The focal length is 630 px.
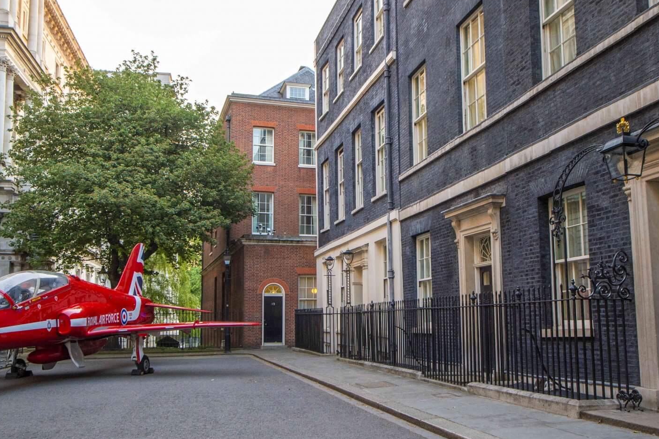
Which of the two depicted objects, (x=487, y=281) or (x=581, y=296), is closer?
(x=581, y=296)

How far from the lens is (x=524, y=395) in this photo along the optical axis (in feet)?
27.1

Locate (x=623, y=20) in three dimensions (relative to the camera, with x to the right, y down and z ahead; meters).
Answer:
(3.90, -2.63, 8.56)

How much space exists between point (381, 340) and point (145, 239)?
11182 millimetres

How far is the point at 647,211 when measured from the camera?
306 inches

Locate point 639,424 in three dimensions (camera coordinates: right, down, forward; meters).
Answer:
(3.18, 2.10, 6.38)

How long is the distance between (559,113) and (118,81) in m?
19.0

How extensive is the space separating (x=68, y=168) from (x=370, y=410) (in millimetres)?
15974

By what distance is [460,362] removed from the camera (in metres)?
10.7

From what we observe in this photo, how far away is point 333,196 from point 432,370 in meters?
11.9

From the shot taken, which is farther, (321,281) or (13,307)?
(321,281)

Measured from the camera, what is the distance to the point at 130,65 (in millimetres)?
25632

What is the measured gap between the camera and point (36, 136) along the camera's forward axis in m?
23.7

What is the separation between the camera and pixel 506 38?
11.5 meters

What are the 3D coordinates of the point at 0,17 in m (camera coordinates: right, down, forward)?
(-16.12, -9.87, 31.05)

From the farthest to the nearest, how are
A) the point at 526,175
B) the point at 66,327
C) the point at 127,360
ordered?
the point at 127,360
the point at 66,327
the point at 526,175

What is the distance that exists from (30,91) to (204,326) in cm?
1574

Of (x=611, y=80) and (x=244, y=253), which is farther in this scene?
(x=244, y=253)

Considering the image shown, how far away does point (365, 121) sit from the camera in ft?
63.2

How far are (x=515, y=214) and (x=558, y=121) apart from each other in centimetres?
180

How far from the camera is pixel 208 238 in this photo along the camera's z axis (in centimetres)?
2473

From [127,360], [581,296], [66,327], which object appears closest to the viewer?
[581,296]

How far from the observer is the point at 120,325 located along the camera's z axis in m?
15.7
